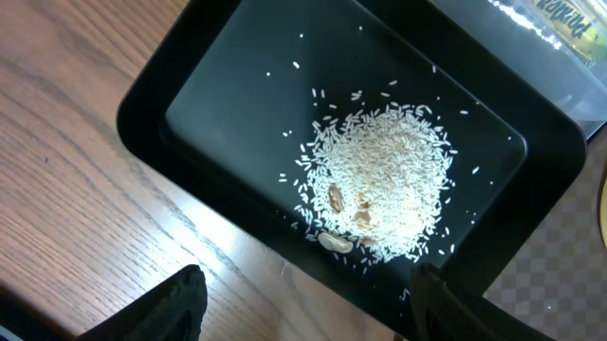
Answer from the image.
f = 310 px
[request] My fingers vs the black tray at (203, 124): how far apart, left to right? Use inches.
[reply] Best guess: 3.0 in left.
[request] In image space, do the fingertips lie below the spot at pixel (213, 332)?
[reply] No.
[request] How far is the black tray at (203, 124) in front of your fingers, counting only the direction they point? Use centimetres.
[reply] About 15.0 cm.
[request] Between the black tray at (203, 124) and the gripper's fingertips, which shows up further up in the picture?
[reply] In the picture, the black tray at (203, 124) appears further up.
